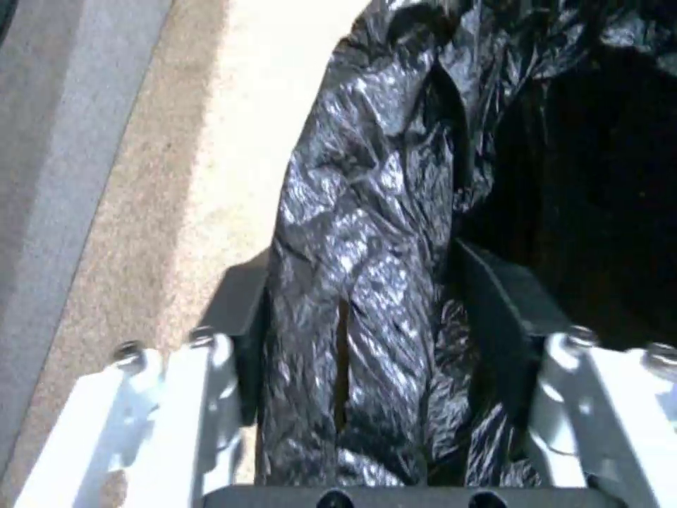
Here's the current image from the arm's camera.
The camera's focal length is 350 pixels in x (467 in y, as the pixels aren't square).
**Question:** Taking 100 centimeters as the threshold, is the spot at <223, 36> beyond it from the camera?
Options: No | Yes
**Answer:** No

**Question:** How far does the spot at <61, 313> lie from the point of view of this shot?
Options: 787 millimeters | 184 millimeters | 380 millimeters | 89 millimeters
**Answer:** 380 millimeters

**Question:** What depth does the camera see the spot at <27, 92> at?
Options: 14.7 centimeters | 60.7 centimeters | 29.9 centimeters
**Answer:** 29.9 centimeters

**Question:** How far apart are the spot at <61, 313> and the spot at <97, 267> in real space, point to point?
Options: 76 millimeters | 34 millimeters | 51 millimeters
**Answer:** 51 millimeters

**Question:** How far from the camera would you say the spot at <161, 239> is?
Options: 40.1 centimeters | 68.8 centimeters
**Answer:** 40.1 centimeters

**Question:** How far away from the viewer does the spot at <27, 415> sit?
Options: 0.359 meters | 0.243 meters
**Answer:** 0.359 meters

